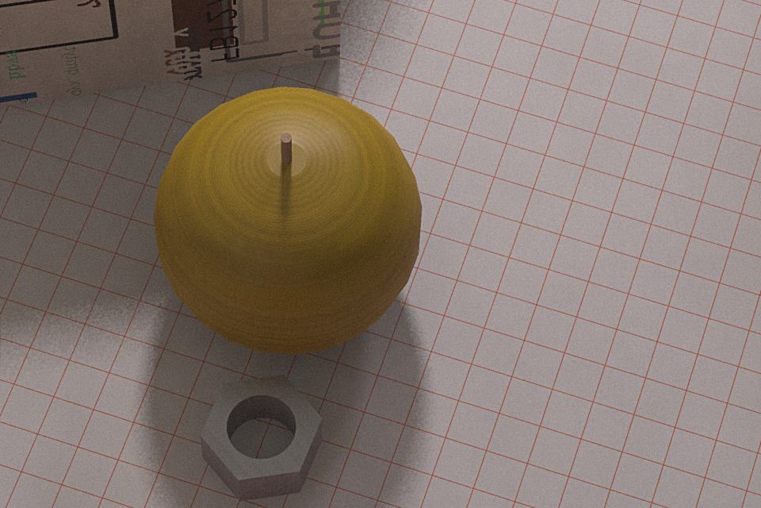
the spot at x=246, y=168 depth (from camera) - 24 inches.
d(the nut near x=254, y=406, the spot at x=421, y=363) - 2 inches.
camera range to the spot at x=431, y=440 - 25 inches.
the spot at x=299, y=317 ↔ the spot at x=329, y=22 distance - 4 inches.
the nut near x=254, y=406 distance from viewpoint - 25 inches.
